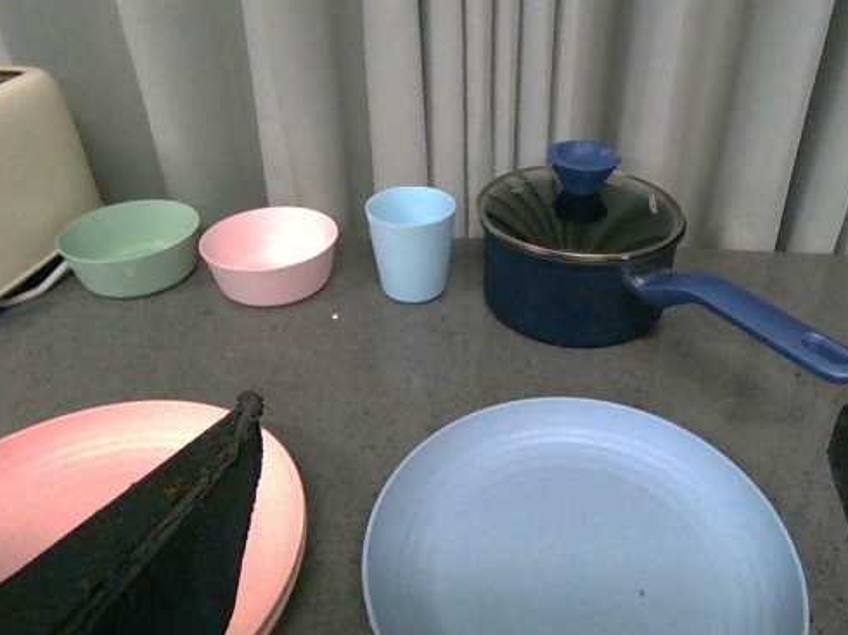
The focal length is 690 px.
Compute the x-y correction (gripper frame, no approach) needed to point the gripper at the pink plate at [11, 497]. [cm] 28.3 cm to the left, then 24.3 cm down
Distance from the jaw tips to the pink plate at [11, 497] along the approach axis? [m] 0.201 m
